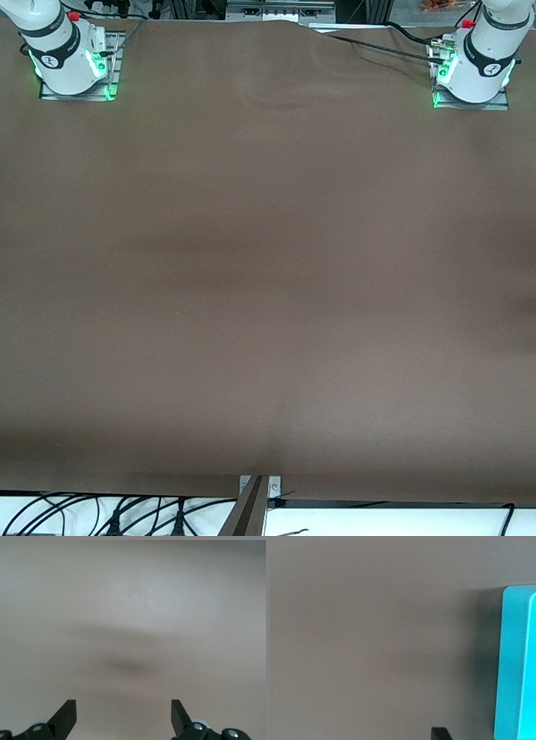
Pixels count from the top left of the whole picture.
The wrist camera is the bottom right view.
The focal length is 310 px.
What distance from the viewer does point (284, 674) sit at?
535 mm

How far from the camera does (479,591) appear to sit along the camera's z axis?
0.54 metres

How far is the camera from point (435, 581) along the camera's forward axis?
522 mm

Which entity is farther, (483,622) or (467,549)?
(483,622)

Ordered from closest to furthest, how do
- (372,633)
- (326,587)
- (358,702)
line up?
(326,587) → (372,633) → (358,702)

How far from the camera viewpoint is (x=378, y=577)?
50.5cm

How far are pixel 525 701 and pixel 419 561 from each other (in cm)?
33.7

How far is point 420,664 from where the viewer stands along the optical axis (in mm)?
567

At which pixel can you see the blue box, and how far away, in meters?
[511, 668], 0.530 meters

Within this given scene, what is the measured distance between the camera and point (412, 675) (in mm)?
572

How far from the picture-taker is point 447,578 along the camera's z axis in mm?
523

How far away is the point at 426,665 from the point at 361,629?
0.444 feet

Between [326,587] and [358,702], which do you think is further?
[358,702]

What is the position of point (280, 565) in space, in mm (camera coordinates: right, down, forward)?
(-199, -121, 474)

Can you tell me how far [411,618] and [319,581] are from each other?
6.61 inches

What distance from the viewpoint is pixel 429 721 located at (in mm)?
608

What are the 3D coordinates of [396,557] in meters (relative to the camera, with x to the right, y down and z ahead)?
(-0.011, -0.134, 0.499)

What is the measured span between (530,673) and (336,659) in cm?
35.6
